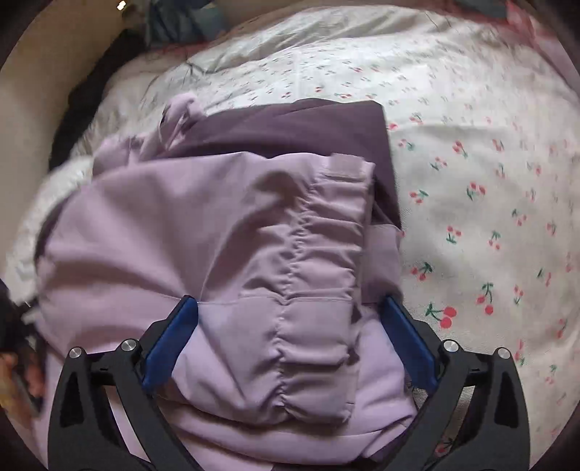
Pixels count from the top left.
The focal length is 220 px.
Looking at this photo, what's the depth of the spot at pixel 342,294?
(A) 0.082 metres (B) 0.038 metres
(A)
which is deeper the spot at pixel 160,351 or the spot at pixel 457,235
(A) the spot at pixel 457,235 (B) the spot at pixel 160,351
(A)
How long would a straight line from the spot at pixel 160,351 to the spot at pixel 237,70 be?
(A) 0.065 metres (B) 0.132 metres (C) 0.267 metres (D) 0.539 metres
(D)
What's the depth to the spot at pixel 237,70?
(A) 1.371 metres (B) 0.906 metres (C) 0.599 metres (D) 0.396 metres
(D)
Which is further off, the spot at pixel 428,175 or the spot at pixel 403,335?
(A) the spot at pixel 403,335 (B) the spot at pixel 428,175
(B)
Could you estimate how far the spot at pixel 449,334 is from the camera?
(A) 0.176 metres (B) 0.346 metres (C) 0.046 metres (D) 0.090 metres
(D)
